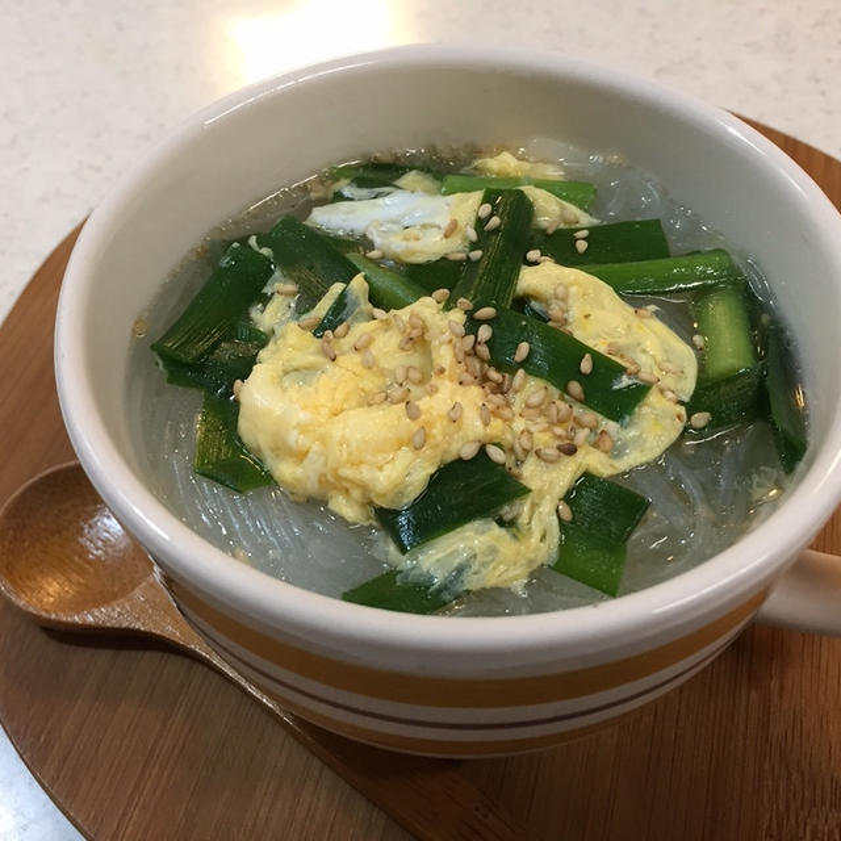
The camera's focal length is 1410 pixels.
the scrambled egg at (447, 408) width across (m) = 0.069
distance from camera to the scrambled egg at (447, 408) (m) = 0.215
